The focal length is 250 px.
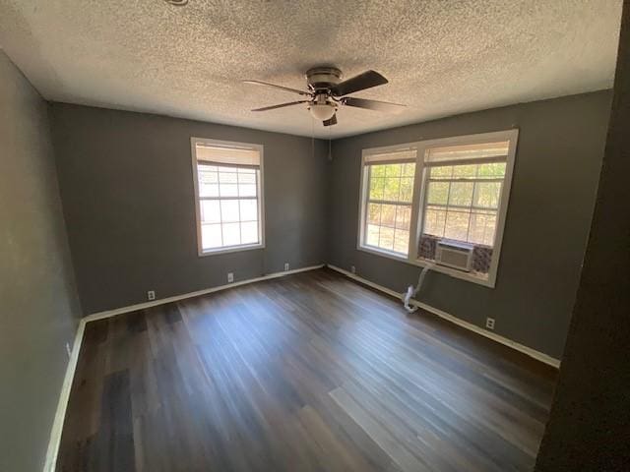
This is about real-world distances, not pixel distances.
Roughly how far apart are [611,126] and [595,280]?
303mm

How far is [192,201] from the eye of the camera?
3.47 meters

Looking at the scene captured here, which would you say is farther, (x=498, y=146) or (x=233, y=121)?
(x=233, y=121)

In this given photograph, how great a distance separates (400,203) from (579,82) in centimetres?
204

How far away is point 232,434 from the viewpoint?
5.48 feet

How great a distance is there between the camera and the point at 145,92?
2336 mm

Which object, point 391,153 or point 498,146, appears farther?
point 391,153

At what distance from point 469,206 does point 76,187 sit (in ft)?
14.4

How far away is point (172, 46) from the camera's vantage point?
154 centimetres

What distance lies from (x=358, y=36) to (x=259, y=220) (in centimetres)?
312

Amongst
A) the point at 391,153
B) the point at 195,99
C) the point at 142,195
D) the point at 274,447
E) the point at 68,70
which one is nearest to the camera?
the point at 274,447

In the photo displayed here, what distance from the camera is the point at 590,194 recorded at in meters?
2.10

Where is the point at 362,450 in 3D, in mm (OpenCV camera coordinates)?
(299, 1348, 1583)

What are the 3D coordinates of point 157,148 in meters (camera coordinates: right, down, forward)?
(-1.96, -1.09, 3.15)

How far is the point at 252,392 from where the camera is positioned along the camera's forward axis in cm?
201

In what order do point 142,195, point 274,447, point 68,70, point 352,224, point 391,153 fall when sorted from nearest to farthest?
point 274,447 < point 68,70 < point 142,195 < point 391,153 < point 352,224

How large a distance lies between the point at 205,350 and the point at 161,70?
244 centimetres

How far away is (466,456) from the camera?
1558mm

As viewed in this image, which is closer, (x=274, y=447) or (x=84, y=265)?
(x=274, y=447)

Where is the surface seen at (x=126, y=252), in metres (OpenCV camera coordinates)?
(-2.32, 0.20, 3.11)

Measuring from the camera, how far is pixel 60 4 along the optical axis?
1183mm

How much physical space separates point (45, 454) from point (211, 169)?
309cm

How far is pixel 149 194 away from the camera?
3.16 meters
